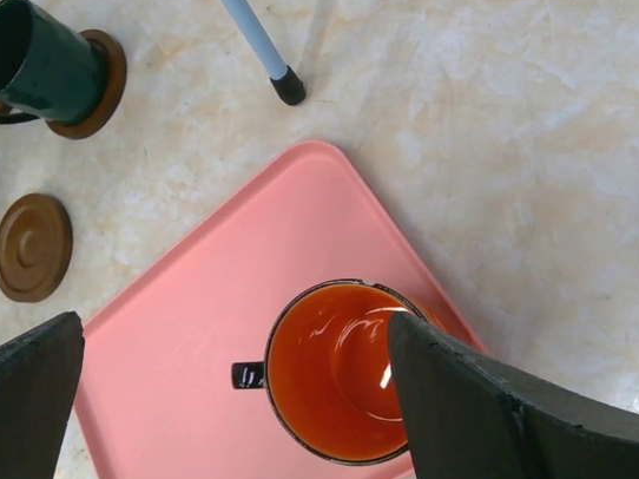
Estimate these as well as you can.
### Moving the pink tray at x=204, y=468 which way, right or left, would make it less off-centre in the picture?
right

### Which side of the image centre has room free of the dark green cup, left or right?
right

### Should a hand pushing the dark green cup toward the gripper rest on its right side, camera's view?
no

